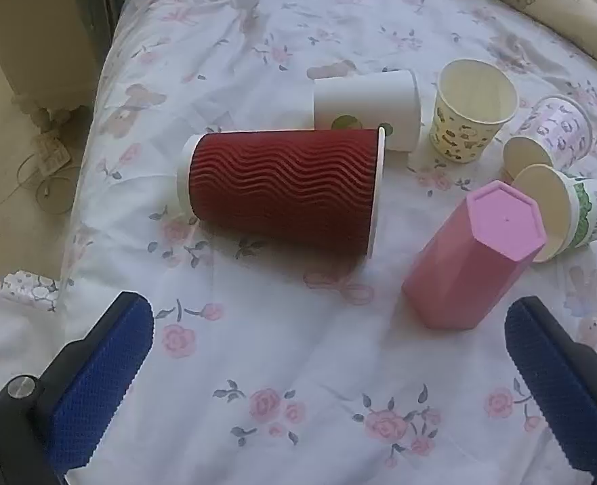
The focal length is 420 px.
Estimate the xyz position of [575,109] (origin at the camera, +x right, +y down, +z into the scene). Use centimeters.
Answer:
(24.4, -10.9, 29.5)

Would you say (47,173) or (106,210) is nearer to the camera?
(106,210)

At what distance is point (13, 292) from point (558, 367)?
71.4 cm

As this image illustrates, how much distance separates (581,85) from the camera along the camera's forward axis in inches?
15.26

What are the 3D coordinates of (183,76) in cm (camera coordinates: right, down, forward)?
(-10.6, -14.7, 34.6)

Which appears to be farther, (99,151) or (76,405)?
(99,151)

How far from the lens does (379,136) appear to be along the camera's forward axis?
23.8 cm

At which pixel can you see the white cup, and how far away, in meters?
[370, 107], 0.295 meters

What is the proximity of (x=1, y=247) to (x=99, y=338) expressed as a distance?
3.081 feet

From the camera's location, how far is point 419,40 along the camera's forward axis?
0.432 m

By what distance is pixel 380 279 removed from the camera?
0.928 ft

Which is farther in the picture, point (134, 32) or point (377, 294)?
point (134, 32)

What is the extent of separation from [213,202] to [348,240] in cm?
8.7

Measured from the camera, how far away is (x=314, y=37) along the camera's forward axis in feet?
1.364

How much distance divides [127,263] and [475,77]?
11.69 inches

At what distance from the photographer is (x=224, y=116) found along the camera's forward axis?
0.336 meters

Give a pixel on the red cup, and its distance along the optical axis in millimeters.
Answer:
(285,192), 241 millimeters

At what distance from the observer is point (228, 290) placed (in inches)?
10.42

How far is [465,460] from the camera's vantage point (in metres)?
0.216
